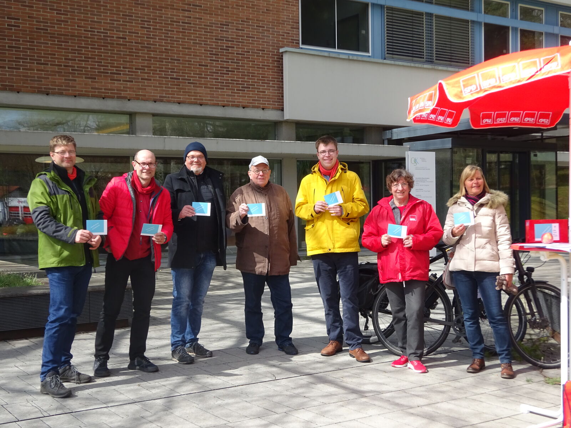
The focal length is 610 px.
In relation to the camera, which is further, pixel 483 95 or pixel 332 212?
pixel 332 212

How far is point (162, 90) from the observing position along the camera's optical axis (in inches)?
544

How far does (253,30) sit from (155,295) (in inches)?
305

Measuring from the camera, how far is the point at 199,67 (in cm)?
1426

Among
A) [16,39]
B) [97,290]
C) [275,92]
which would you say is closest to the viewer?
[97,290]

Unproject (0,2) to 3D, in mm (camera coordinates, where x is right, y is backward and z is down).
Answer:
(-5602, -11969, -4159)

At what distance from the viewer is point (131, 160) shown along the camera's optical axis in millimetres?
13789

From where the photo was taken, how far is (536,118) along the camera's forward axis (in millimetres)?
6078

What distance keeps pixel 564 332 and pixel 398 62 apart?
545 inches

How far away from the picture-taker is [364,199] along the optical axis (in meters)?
6.19

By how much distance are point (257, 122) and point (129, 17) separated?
3968 mm

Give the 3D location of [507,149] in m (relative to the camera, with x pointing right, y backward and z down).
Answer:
(6.04, -16.61, -1.75)

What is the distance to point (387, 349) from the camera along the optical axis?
6348 mm

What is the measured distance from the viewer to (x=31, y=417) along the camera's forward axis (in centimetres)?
437

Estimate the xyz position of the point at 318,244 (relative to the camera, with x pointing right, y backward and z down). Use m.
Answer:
(0.33, -6.09, 0.30)

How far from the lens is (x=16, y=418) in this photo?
432 cm

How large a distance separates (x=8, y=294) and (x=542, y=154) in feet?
50.2

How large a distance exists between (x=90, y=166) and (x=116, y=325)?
6851mm

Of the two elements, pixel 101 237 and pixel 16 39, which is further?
pixel 16 39

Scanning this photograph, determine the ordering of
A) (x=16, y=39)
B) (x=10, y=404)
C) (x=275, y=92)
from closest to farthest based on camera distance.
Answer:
(x=10, y=404) → (x=16, y=39) → (x=275, y=92)

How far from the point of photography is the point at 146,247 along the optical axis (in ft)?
17.9

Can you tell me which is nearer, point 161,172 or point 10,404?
point 10,404

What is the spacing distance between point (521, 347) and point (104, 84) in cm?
1046
